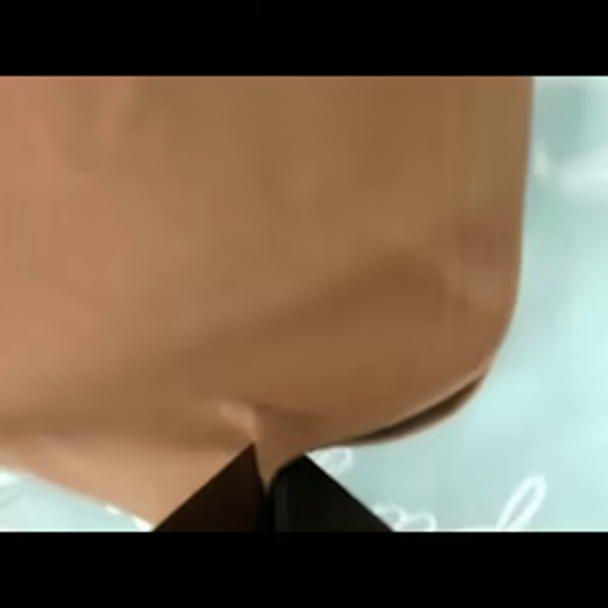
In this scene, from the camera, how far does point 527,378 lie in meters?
0.183

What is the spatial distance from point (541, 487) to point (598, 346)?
0.056m

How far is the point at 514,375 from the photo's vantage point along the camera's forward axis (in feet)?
0.607

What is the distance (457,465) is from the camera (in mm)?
213

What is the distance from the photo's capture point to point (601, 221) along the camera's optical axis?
5.94 inches

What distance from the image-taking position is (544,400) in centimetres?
18.4

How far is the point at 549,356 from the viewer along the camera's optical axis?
0.578 feet

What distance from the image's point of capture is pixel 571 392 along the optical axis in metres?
0.178

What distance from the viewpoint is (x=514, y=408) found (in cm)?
19.0

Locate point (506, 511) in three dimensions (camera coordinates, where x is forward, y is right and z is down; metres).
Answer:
(0.211, 0.082, 0.059)

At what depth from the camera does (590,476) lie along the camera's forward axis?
7.42 inches

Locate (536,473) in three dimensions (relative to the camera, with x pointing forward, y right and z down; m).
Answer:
(0.198, 0.086, 0.043)

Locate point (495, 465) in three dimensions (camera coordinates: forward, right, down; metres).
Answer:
(0.204, 0.076, 0.042)
